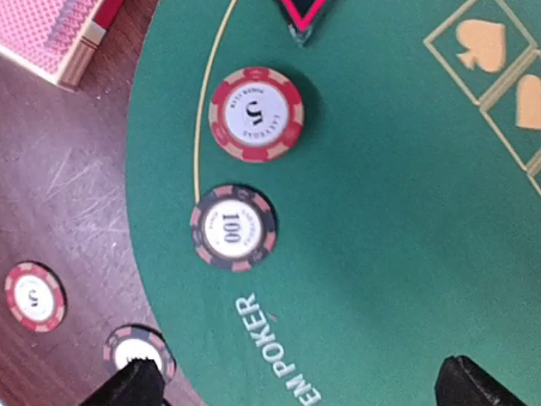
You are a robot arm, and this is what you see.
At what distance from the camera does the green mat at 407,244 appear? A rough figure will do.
Close to 7 inches.

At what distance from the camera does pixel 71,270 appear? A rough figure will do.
Close to 8 inches.

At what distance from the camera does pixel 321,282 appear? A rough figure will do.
Close to 8 inches.

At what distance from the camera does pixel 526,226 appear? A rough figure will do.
Close to 7 inches.

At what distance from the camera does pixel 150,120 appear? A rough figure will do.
Close to 7 inches.

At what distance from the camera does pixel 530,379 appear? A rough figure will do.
Close to 8 inches.

